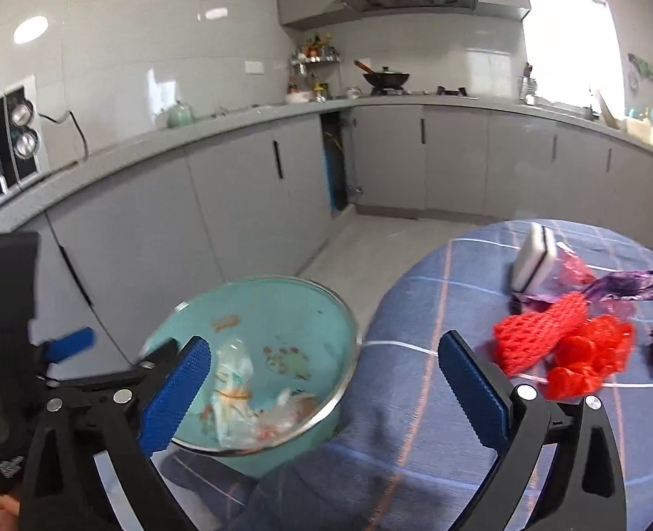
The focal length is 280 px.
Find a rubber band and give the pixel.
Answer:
(235, 396)

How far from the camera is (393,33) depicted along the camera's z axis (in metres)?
1.532

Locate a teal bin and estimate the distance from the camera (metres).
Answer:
[307, 295], 0.318 metres

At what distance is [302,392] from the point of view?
1.315 feet

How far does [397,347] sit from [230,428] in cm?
24.3

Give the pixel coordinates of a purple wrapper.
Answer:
(621, 286)

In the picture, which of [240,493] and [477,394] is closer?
[477,394]

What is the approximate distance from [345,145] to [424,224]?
0.714 meters

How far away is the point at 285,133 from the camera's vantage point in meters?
0.994

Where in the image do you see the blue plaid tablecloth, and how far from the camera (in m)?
[416,414], 0.146 m

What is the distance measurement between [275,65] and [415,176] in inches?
49.49

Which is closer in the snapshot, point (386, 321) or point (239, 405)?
point (386, 321)

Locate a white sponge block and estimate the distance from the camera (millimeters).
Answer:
[534, 259], 208 millimeters

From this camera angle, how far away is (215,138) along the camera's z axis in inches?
27.67

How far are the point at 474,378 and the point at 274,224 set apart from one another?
102.1 cm

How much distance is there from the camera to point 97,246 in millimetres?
451

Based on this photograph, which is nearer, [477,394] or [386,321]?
[477,394]

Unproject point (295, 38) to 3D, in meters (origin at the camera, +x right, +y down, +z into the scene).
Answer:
(-0.241, -1.821, 1.718)

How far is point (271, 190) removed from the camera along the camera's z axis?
0.994 meters

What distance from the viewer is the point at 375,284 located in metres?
1.279

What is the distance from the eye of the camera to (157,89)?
3.069 feet

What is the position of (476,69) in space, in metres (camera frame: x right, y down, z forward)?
(1.099, -1.399, 1.452)
